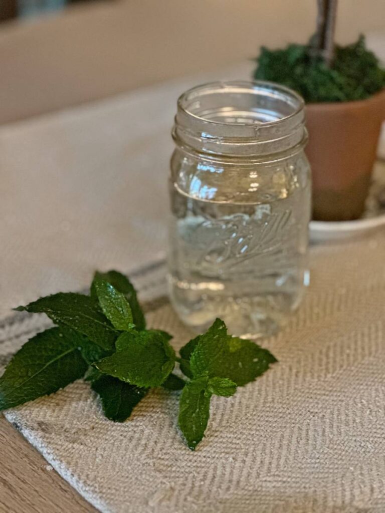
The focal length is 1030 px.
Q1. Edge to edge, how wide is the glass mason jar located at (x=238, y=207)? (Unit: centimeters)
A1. 7.5 centimeters.

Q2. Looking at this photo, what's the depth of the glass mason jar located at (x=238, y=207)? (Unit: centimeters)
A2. 56.6 centimeters.

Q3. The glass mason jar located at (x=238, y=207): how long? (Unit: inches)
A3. 5.5 inches.

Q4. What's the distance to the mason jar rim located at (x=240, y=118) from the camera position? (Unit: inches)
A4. 23.5 inches.

